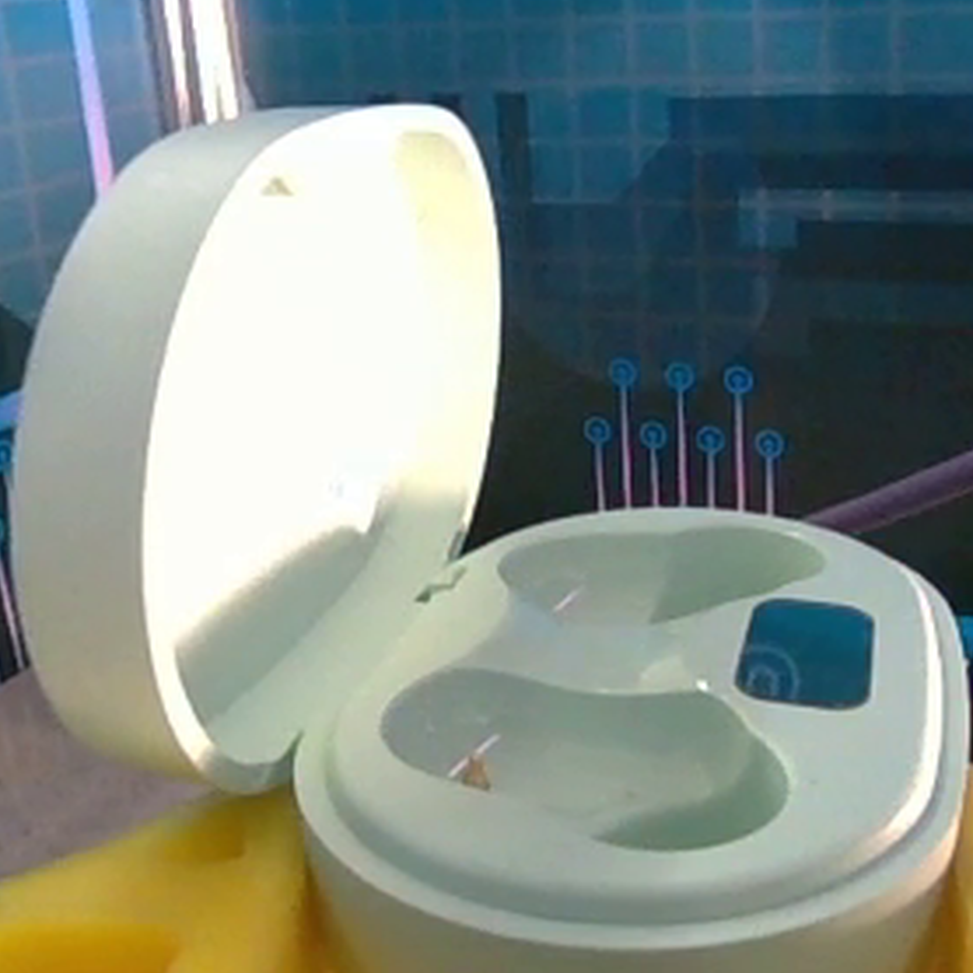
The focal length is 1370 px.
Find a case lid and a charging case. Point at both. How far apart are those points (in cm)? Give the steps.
Case lid: pixel (257, 383), depth ≈ 9.3 cm
Charging case: pixel (624, 768), depth ≈ 7.9 cm
Gap across the image ≈ 3.3 cm
Depth gap = 9.3 - 7.9 = 1.4 cm
Total distance = √(gap across the image² + depth gap²) = √(3.3² + 1.4²) = 3.6 cm
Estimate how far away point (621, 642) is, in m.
0.09
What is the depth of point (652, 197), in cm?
79.7
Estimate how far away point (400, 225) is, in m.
0.11
